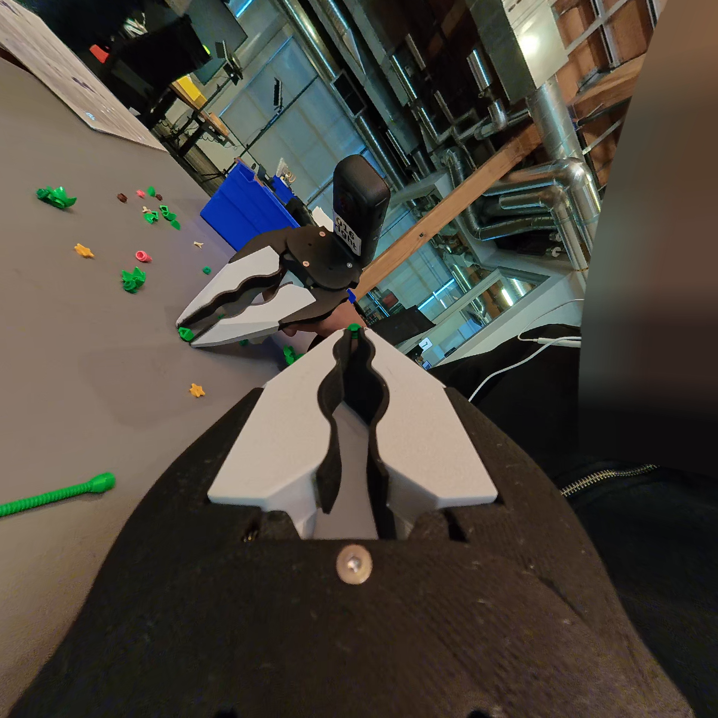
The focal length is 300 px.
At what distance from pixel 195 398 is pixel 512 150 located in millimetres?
3465

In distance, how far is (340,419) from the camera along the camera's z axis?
373 mm

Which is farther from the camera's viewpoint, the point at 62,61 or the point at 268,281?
the point at 62,61

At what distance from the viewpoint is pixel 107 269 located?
0.665ft

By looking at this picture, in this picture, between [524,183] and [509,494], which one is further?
[524,183]

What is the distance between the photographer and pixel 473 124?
3.504m

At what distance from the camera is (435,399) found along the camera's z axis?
91 mm

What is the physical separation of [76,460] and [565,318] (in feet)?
12.590

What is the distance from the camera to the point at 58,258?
0.175m

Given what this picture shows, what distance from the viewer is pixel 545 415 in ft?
0.972

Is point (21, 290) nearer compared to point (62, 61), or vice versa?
point (21, 290)

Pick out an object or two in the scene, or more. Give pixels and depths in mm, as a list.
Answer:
- grey table (58, 369): 132 mm

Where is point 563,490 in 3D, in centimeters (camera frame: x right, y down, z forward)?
(16.4, 10.6, 24.2)

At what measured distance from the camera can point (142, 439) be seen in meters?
0.141

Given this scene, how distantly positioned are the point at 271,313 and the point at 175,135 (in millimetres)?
4255

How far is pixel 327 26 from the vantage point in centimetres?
421.2

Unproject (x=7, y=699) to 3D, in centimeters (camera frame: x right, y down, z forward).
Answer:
(-8.2, 7.9, 7.0)

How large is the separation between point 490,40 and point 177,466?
3235mm
